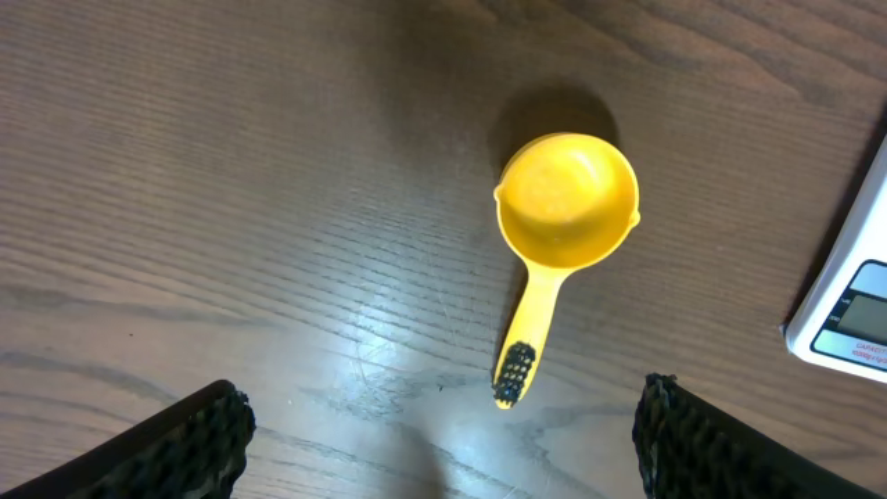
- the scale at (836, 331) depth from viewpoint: 23.4 cm
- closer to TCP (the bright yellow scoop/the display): The bright yellow scoop
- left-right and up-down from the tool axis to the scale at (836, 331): 20.5 cm to the right / 6.9 cm down
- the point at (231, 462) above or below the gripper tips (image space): Below
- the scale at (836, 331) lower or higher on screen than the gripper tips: Higher
